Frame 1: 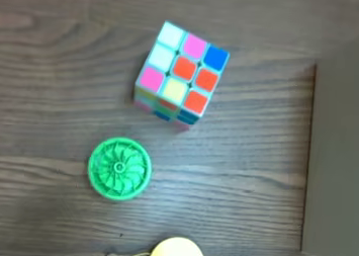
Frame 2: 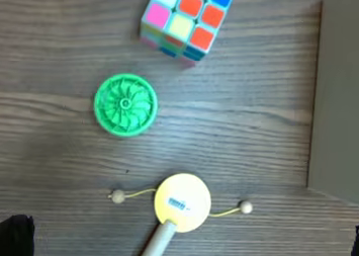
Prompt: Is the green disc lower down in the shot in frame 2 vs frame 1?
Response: No

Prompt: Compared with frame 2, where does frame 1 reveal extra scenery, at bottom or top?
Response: Top

